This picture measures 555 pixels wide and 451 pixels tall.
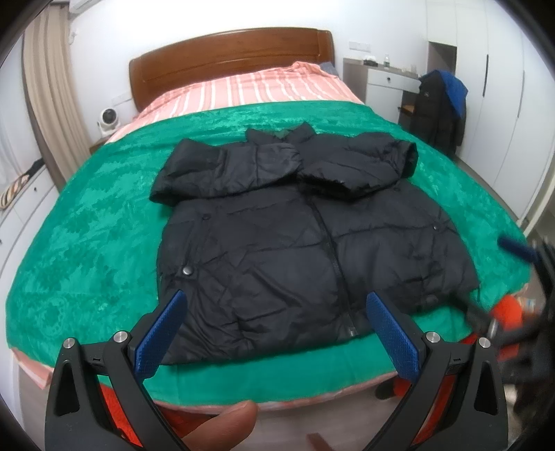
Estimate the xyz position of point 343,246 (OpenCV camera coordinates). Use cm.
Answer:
(9.0, 2.1, 27.1)

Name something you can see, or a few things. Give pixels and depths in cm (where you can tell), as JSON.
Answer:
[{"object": "green plush blanket", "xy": [86, 250]}, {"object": "wooden-headboard bed", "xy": [228, 56], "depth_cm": 132.2}]

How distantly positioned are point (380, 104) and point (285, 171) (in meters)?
1.783

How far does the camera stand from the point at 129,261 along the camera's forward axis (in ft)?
1.051

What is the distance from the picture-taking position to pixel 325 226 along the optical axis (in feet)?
0.988

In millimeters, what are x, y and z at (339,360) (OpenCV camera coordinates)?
(76, 156, 213)

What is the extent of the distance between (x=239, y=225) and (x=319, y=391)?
0.255 metres

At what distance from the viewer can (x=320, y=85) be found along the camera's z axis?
4.457ft

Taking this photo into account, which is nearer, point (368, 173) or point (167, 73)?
point (368, 173)

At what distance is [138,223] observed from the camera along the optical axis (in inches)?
15.43

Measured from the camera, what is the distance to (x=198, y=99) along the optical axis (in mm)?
1191

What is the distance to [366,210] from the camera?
31.3 cm

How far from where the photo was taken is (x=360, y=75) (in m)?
1.438

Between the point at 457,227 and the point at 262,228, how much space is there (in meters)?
0.428

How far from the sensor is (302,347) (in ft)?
0.709

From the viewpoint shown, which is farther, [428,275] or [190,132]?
[190,132]

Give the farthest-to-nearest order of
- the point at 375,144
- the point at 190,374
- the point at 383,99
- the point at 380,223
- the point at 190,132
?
the point at 383,99 > the point at 190,132 > the point at 375,144 > the point at 380,223 > the point at 190,374

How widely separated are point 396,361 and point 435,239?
0.282m
